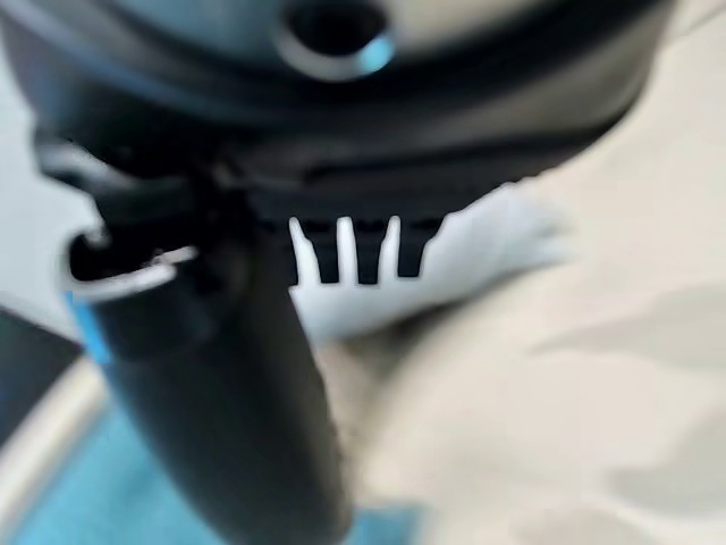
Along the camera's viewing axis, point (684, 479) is 216 millimeters out.
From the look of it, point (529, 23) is 42 millimeters from the camera.
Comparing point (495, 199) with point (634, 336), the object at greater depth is point (495, 199).
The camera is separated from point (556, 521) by 265 millimeters.
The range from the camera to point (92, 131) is 51 millimeters.
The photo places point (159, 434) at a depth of 75 millimeters.
